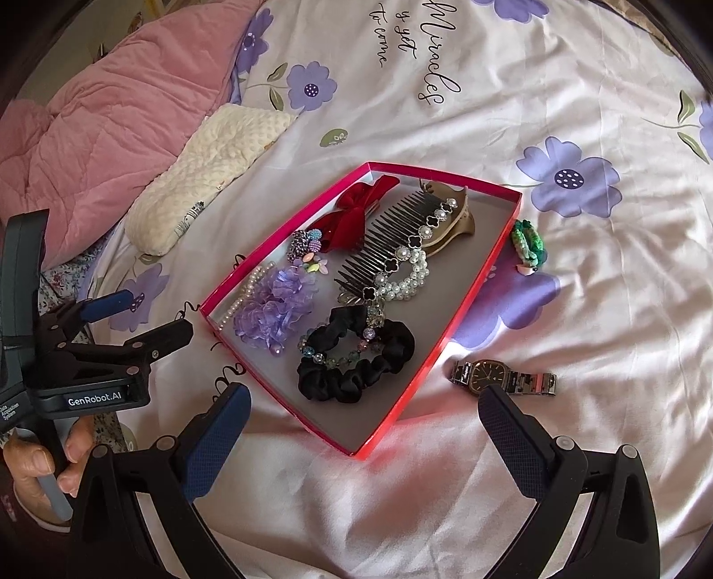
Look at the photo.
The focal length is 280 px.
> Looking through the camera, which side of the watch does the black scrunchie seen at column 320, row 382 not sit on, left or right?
Right.
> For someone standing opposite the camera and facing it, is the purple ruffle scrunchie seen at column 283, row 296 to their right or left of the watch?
Right.
